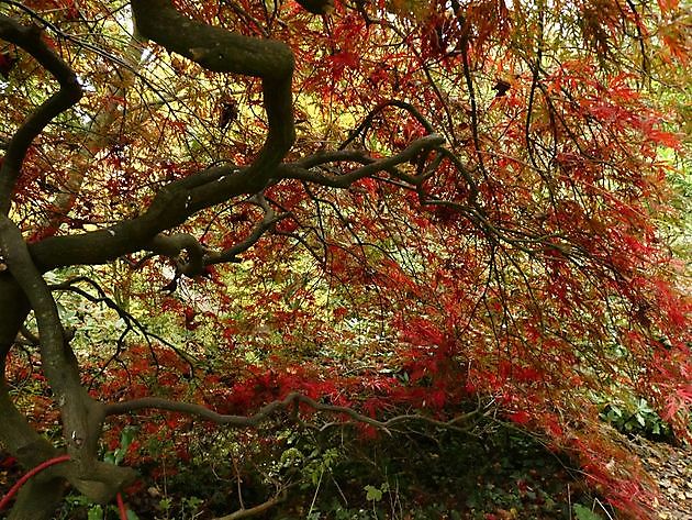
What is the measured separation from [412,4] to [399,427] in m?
3.06

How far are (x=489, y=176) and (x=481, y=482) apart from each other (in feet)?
7.45

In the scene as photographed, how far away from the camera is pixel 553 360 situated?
9.01 feet

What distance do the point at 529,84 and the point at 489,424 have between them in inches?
92.9

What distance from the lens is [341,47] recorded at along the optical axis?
90.5 inches

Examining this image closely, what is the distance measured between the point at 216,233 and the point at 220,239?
1.42 ft

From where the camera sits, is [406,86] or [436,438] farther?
[436,438]

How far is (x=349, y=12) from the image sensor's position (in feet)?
7.73

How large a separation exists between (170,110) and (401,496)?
2.73 metres

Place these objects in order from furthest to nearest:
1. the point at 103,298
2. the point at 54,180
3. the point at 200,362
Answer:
1. the point at 200,362
2. the point at 54,180
3. the point at 103,298

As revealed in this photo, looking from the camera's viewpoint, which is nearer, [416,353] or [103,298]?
[103,298]

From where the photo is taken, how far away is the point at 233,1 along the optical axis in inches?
91.9

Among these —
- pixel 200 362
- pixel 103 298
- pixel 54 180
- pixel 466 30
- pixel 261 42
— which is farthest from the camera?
pixel 200 362

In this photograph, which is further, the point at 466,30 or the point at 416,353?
the point at 416,353

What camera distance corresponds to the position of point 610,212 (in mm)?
2361

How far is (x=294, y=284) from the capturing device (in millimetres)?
3881

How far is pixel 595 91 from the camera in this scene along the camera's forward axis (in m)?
2.36

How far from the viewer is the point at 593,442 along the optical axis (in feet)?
10.0

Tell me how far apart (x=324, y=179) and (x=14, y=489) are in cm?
122

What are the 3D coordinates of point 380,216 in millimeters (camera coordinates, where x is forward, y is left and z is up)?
(3170, -202, 256)

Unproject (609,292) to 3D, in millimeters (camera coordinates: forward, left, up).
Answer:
(2430, -1176, -147)

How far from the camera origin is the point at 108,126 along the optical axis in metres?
3.60

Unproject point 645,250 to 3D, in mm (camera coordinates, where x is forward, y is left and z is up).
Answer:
(2439, -1343, 44)
